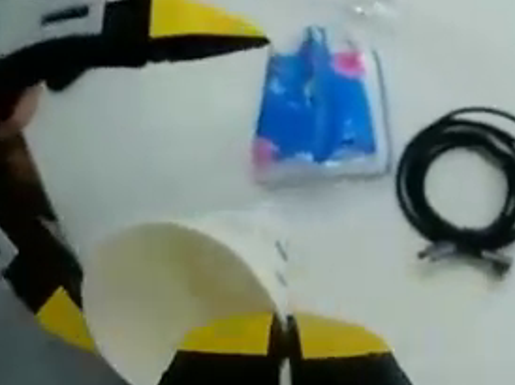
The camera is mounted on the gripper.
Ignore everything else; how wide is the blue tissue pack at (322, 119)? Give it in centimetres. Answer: I'd say 10.2 centimetres.
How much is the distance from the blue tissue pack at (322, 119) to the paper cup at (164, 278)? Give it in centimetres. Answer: Straight line: 19.6 centimetres.
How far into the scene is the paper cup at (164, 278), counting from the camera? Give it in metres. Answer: Depth: 0.119 metres.
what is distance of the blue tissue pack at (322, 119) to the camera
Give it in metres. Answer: It's about 0.293 metres away.
